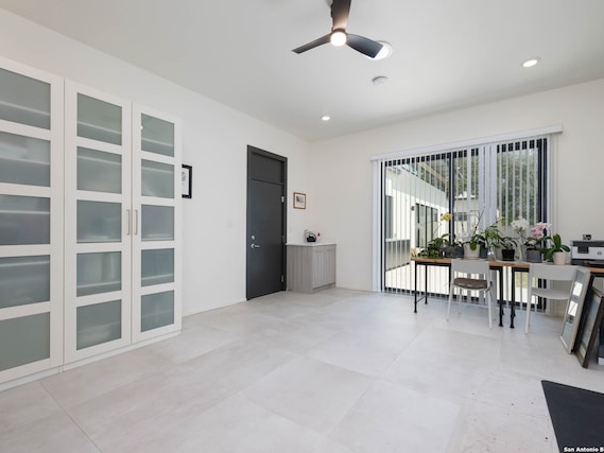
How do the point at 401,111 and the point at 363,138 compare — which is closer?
the point at 401,111

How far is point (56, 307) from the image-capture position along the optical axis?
96.0 inches

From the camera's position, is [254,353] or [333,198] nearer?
[254,353]

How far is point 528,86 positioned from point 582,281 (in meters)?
2.50

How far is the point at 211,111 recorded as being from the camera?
4.24 metres

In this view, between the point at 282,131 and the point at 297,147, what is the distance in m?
0.50

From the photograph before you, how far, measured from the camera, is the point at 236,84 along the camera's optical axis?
12.3 ft

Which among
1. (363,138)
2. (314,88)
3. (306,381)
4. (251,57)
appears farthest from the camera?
(363,138)

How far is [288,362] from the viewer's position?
8.30 ft

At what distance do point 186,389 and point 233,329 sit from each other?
4.06 ft

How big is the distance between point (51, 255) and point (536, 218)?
539 cm

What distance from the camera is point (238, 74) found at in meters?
3.52

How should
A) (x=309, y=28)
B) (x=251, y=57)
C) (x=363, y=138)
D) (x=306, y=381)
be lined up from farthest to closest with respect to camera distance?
(x=363, y=138)
(x=251, y=57)
(x=309, y=28)
(x=306, y=381)

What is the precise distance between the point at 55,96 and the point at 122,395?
239cm

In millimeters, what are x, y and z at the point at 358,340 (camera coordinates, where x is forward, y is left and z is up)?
(3004, -595, -1189)

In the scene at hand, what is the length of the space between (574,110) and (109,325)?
5.81 meters

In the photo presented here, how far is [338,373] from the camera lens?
2.31 meters

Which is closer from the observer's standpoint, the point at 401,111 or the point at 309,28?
the point at 309,28

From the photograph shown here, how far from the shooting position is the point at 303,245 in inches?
205

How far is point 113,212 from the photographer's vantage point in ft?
9.15

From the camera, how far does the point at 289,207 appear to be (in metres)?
5.56

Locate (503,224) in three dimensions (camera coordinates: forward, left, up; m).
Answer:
(3.99, -2.88, 0.03)

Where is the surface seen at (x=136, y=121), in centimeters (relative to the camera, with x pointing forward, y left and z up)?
(291, 161, 103)
